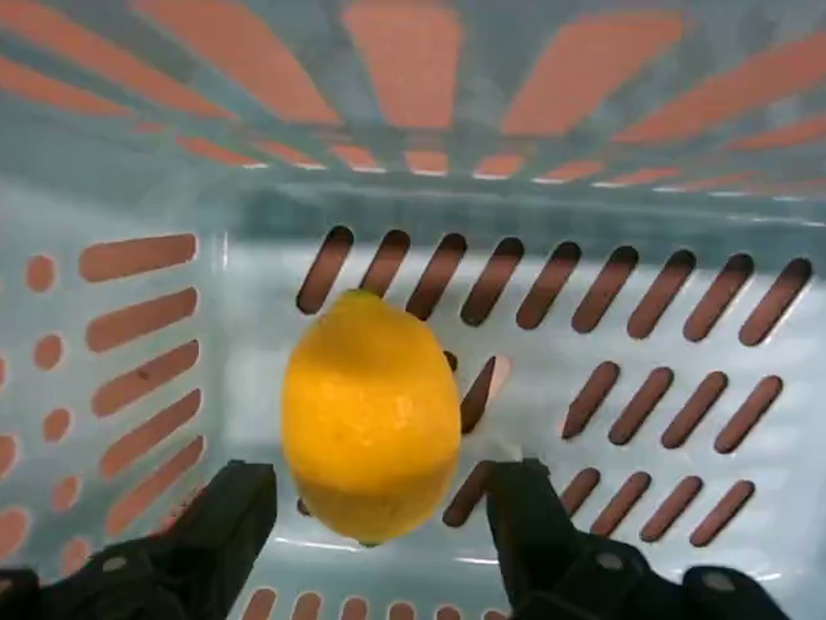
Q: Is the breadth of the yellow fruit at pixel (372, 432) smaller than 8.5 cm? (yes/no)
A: Yes.
